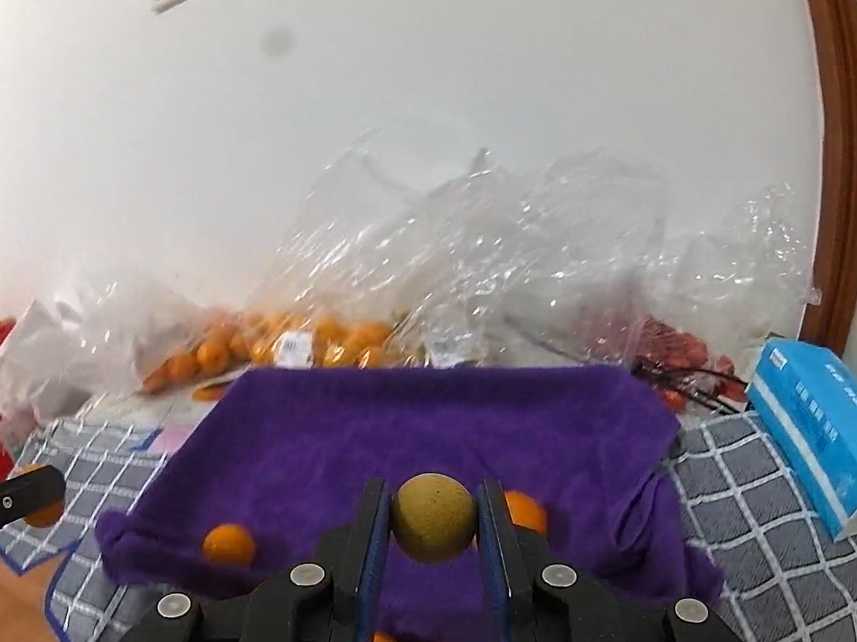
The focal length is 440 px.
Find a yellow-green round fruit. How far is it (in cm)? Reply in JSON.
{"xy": [432, 516], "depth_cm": 10.6}
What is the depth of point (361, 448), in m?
0.328
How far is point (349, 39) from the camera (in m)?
0.354
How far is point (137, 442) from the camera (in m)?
0.359
